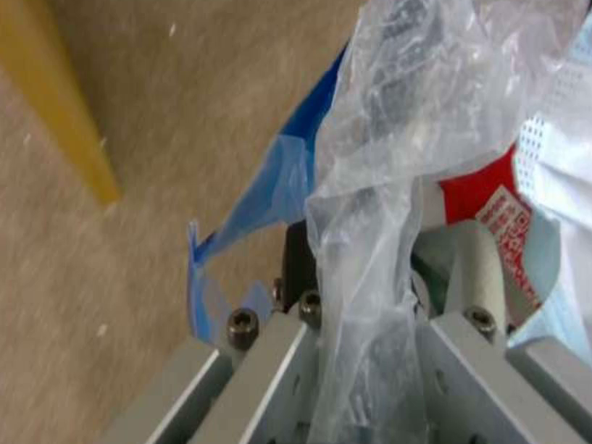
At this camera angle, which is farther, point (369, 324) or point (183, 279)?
point (183, 279)

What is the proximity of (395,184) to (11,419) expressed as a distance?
1.461 feet

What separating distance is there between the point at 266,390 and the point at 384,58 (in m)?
0.078

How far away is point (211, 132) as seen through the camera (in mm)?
499

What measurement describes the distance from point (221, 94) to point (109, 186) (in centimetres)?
18.7

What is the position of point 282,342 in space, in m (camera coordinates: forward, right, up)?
(0.085, -0.003, -0.022)

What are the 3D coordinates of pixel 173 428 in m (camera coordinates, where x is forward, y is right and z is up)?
(0.070, -0.024, -0.030)

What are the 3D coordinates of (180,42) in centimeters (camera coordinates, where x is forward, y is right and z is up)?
(54.7, -17.9, 20.9)

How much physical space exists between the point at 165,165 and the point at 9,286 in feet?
0.658

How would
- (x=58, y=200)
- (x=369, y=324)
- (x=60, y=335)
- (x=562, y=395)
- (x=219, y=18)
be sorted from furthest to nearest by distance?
1. (x=219, y=18)
2. (x=58, y=200)
3. (x=60, y=335)
4. (x=369, y=324)
5. (x=562, y=395)

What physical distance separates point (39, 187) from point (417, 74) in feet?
1.603

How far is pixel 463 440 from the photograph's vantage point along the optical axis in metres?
0.079

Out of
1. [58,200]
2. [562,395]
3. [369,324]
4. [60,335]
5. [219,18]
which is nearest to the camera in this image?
[562,395]

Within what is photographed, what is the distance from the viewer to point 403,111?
0.102 meters

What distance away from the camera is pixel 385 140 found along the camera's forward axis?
0.332 feet

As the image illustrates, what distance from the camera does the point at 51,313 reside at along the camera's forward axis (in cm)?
39.7

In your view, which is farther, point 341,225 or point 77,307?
point 77,307

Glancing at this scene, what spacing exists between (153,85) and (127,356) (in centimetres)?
28.7

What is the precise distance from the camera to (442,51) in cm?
10.1

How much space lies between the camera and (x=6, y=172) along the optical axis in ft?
1.443

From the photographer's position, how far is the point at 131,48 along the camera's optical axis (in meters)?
0.531

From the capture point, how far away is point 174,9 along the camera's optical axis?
22.37 inches
